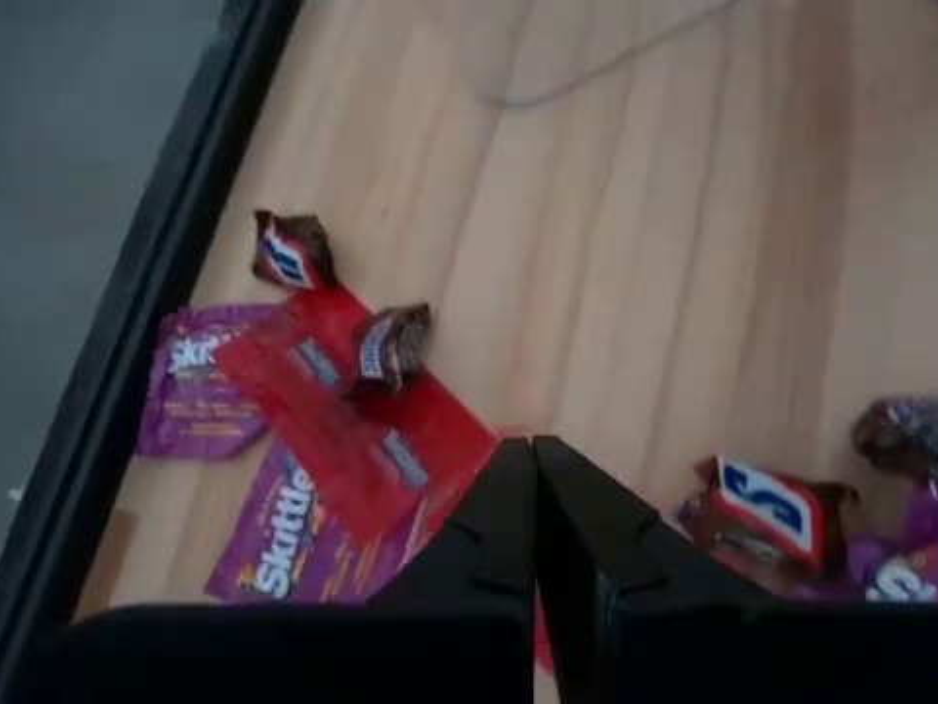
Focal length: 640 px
Is the small dark brown sweet at (x=292, y=263) more than 79 mm wide from edge to edge? Write 1 for yes and 0 for no.
Answer:
0
The red packet at (x=387, y=448) stays where it is. Does the purple packet at (x=200, y=423) need to be moved left or right to reach it?
Answer:
right
Vertically in the image, from the small dark brown sweet at (x=292, y=263) to the red packet at (x=387, y=448): up or down?
Answer:
down
The purple packet at (x=200, y=423) won't move. To reach it, does the small dark brown sweet at (x=292, y=263) go up or down in the image?
Answer:
down
To be horizontally centred in the wrist-camera photo, does the small dark brown sweet at (x=292, y=263) need to move right or left?
Answer:
right
